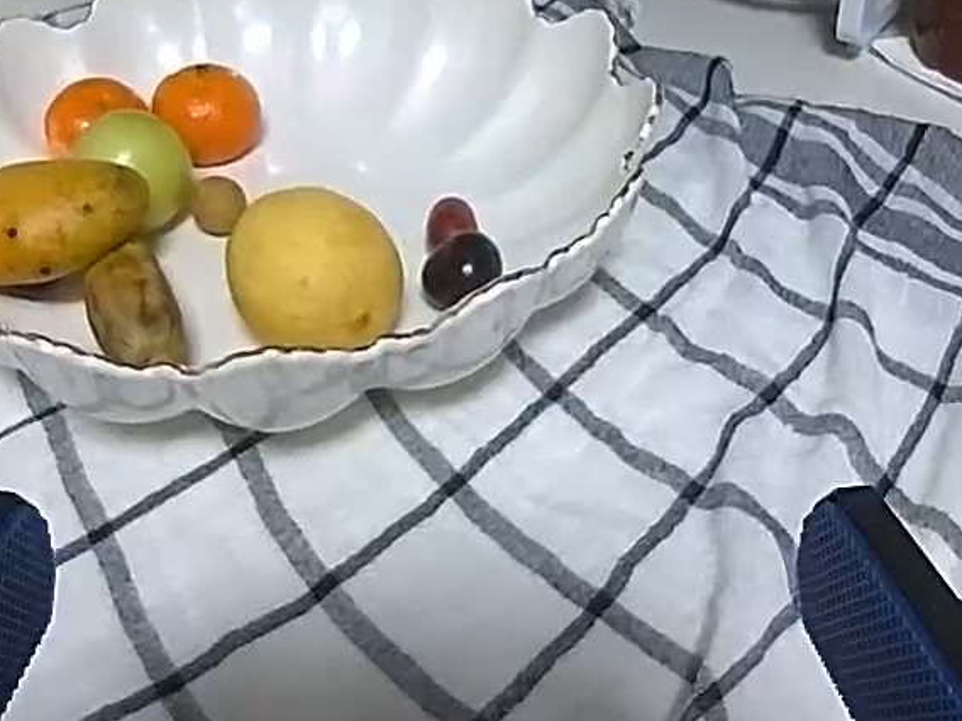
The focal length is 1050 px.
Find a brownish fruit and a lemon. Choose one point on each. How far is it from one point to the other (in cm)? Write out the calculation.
Brownish fruit: pixel (132, 307), depth ≈ 31.8 cm
Lemon: pixel (315, 264), depth ≈ 31.6 cm
Gap across the image ≈ 6.0 cm
Depth gap = 31.8 − 31.6 = 0.2 cm
Straight-line distance = √(gap across the image² + depth gap²) = √(6.0² + 0.2²) = 6.0 cm
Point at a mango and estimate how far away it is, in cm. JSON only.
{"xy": [46, 219], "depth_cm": 33.3}
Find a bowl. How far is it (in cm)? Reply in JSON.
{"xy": [508, 77], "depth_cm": 44.8}
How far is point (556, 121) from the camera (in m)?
0.421
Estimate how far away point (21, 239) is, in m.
0.330
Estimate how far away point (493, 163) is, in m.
0.434
